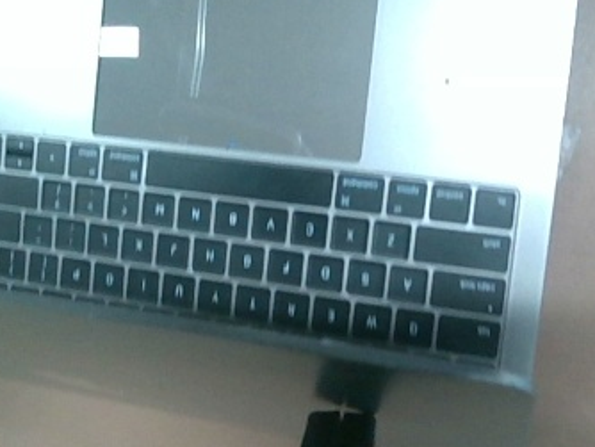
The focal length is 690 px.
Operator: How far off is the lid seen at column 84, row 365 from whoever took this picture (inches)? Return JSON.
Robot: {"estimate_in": 8.4}
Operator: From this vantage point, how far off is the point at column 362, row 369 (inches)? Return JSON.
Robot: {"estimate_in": 7.2}
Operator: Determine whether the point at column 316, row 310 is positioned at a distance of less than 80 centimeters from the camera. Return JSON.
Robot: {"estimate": true}
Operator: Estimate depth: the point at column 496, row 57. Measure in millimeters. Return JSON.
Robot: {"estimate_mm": 277}
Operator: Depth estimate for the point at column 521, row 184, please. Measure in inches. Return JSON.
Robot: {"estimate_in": 10.9}
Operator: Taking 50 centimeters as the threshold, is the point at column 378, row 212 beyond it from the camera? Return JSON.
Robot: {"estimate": false}
